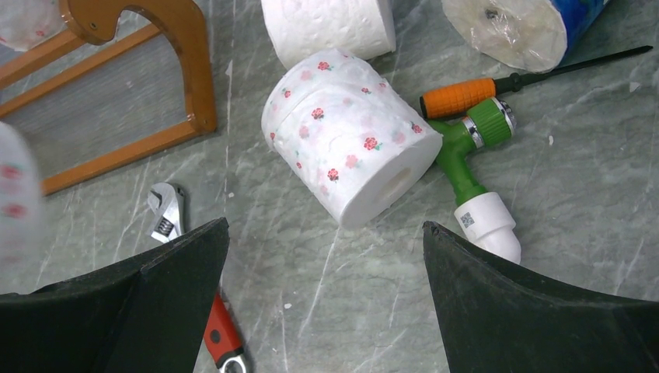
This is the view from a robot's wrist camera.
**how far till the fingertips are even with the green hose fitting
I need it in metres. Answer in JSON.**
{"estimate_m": 0.133}

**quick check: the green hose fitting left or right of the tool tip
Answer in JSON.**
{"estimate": "right"}

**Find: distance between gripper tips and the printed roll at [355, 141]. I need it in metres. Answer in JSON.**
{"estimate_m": 0.105}

